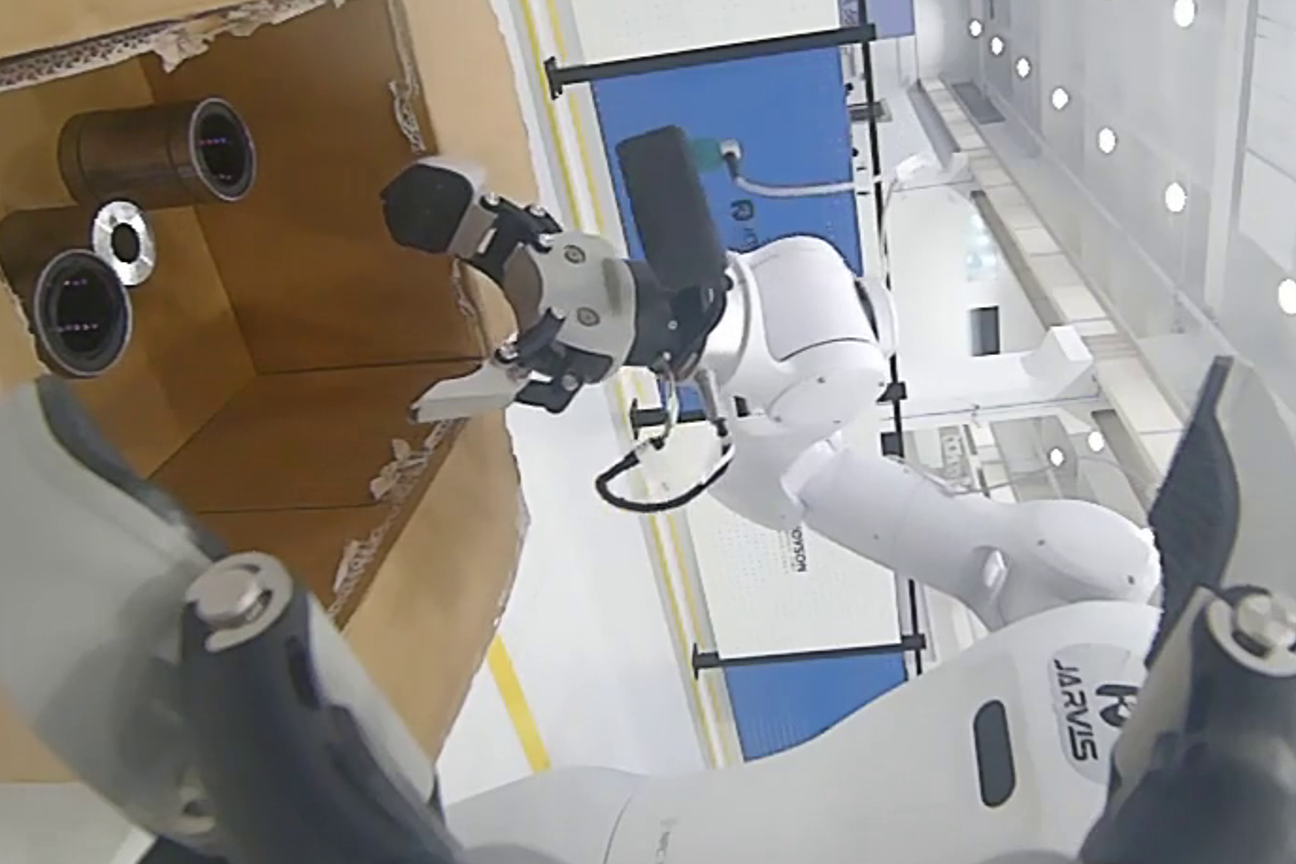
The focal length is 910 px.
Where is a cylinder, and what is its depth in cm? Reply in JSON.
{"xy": [159, 155], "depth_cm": 41.3}
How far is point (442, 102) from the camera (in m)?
0.505
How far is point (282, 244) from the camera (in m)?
0.526
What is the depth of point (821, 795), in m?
0.559
